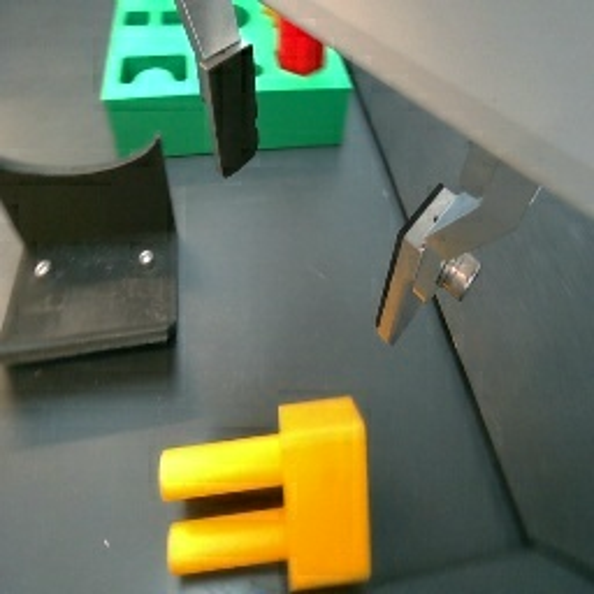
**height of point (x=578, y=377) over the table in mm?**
53 millimeters

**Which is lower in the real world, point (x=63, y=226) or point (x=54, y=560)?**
point (x=54, y=560)

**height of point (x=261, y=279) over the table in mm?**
0 millimeters

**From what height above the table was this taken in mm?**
230 millimeters

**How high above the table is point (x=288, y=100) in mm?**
41 millimeters

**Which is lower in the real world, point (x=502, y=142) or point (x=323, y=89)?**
point (x=323, y=89)

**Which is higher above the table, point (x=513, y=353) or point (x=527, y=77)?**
point (x=527, y=77)

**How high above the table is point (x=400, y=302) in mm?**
136 millimeters

